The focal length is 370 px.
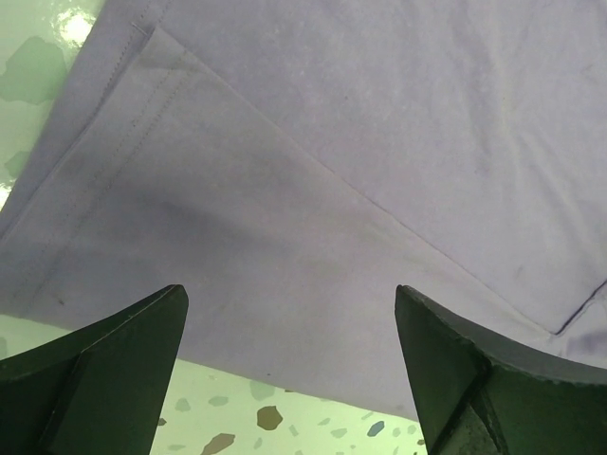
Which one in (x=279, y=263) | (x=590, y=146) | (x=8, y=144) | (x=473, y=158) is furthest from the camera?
(x=590, y=146)

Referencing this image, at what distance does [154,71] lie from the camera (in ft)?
0.52

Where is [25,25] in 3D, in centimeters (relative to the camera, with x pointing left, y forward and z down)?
(10.7, 13.8, -7.7)

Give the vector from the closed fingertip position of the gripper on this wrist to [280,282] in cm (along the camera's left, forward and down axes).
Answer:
(0.9, 6.5, 0.6)

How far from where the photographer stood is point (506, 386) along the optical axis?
0.07 metres

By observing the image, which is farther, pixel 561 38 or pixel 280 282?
pixel 561 38

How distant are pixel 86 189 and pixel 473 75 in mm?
231

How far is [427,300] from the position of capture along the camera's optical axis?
12.1 cm

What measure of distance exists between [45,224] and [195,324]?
0.09m

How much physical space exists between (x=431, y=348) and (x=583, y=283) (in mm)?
346

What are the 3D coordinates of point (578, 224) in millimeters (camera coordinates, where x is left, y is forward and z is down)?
(-241, 328, -6)

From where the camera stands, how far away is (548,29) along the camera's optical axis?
253 millimetres

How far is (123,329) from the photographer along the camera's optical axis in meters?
0.10

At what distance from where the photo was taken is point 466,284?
0.28 metres

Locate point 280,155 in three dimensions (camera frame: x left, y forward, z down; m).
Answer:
(0.015, 0.193, -0.039)

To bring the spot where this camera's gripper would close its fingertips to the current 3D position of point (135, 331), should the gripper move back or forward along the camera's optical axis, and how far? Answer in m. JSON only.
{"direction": "back", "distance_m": 0.046}

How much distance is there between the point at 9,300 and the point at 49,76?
9.6cm

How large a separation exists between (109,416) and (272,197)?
0.422ft

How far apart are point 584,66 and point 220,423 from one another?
36.2 centimetres

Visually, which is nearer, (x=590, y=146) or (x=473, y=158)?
(x=473, y=158)

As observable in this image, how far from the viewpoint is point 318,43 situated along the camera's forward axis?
7.36 inches

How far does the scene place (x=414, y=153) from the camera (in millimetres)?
230

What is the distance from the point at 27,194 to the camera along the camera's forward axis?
0.496 feet

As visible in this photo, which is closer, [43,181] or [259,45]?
[43,181]

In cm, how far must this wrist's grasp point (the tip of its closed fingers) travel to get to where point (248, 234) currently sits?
5.9

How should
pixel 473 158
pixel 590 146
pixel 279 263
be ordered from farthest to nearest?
pixel 590 146, pixel 473 158, pixel 279 263

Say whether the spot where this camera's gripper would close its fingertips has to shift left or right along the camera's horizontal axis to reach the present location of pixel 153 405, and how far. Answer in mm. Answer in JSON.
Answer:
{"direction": "left", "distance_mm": 41}
